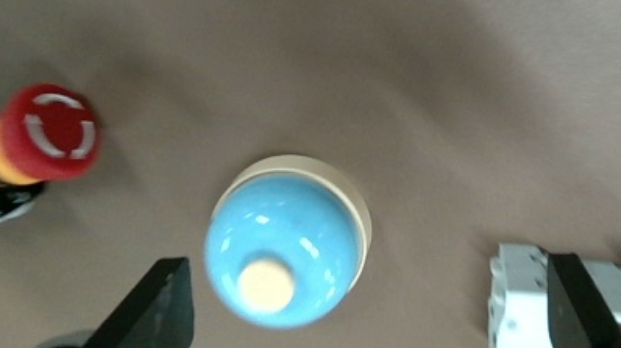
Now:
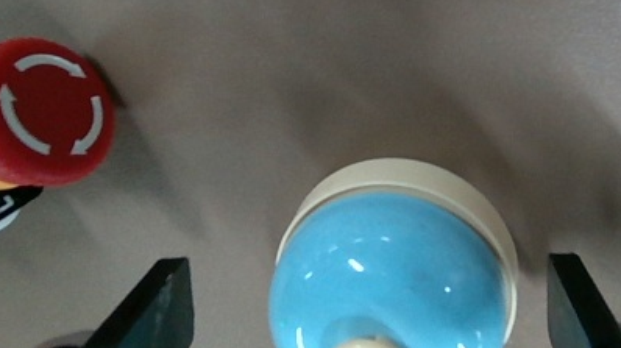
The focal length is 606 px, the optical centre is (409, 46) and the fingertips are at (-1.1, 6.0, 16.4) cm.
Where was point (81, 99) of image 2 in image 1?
[77, 122]
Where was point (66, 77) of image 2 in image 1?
[67, 108]
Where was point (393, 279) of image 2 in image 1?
[283, 227]
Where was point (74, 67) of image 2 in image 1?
[72, 102]
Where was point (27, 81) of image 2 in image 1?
[42, 111]
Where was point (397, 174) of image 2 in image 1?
[290, 164]
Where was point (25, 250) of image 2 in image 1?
[29, 233]
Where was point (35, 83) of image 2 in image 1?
[47, 112]
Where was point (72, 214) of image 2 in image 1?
[63, 204]
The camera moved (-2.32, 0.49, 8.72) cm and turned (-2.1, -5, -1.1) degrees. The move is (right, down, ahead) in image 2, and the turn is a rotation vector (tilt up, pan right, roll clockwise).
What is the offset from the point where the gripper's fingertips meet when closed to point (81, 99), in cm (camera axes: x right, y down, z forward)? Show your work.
Same point in image 1: (77, 122)
Lens distortion: small
Corrected for the turn = (77, 122) rotated by (2.1, 5, 1.1) degrees = (143, 91)
Parallax in x = 143 - 81 = 62 px
Pixels from centre = 143 - 409 = -266 px
Depth = (focal length * move right - pixels from centre * move ahead) / parallax = (606 * (-2.32) - (-266) * 8.72) / 62 = (-1405.92 - (-2319.52)) / 62 = 913.6 / 62 = 14.7 cm
Right of the camera = (x - centre x) * depth / focal length = (81 - 409) * 14.7 / 606 = -8.0 cm
Down from the camera = (y - centre y) * depth / focal length = (99 - 46) * 14.7 / 606 = 1.3 cm
From the fingertips = (right, down, depth) - fingertips = (-8.0, 1.3, 14.7) - (-1.1, 6.0, 16.4) = (-6.9, -4.7, -1.7) cm
Between the fingers? no
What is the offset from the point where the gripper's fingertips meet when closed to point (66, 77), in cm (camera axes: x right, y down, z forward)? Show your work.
Same point in image 1: (67, 108)
Lens distortion: small
Corrected for the turn = (67, 108) rotated by (2.1, 5, 1.1) degrees = (134, 78)
Parallax in x = 134 - 66 = 68 px
Pixels from centre = 134 - 409 = -275 px
Depth = (focal length * move right - pixels from centre * move ahead) / parallax = (606 * (-2.32) - (-275) * 8.72) / 68 = (-1405.92 - (-2398)) / 68 = 992.08 / 68 = 14.6 cm
Right of the camera = (x - centre x) * depth / focal length = (66 - 409) * 14.6 / 606 = -8.3 cm
Down from the camera = (y - centre y) * depth / focal length = (77 - 46) * 14.6 / 606 = 0.7 cm
From the fingertips = (right, down, depth) - fingertips = (-8.3, 0.7, 14.6) - (-1.1, 6.0, 16.4) = (-7.2, -5.3, -1.8) cm
Between the fingers? no
